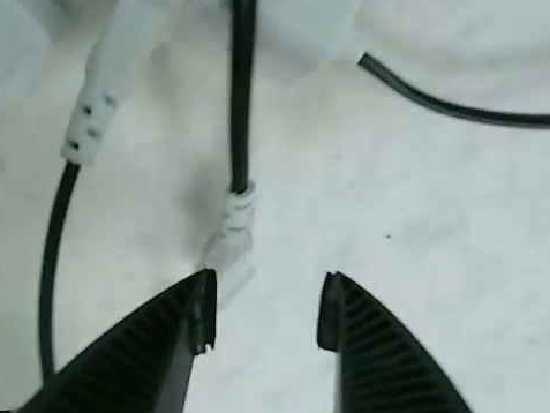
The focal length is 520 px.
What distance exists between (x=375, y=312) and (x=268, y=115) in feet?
0.206

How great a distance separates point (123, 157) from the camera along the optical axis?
15.1 centimetres

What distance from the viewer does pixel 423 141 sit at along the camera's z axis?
0.499ft

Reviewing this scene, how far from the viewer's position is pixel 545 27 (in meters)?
0.139

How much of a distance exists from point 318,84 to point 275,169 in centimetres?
2.7

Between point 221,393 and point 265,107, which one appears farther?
point 221,393

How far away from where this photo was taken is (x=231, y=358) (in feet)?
0.614

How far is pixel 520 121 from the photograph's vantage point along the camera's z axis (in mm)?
150

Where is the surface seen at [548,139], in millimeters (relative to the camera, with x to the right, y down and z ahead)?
(76, -19, 153)

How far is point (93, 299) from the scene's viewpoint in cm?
17.4

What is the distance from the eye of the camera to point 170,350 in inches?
4.01

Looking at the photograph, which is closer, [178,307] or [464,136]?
[178,307]

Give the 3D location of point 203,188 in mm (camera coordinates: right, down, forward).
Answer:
(-22, -5, 157)

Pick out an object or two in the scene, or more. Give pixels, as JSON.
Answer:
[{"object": "latter sharing mid-frame cords", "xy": [242, 65]}]

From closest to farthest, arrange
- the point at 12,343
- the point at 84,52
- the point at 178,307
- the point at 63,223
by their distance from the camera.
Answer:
the point at 178,307 < the point at 84,52 < the point at 63,223 < the point at 12,343

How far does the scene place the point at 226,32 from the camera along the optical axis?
137 millimetres

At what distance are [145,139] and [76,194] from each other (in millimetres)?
29

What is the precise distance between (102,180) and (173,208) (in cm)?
2.3
